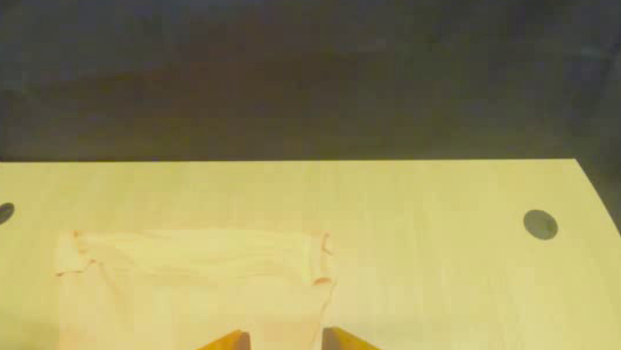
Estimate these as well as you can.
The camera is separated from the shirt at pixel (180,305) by 393 millimetres.
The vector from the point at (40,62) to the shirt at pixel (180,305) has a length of 510 millimetres.
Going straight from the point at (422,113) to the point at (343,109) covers 117 millimetres.
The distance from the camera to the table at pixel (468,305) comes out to 392 millimetres.
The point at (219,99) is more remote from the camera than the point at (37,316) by 176 millimetres.
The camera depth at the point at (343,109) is 530 millimetres.
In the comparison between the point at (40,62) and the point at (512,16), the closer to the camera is the point at (512,16).
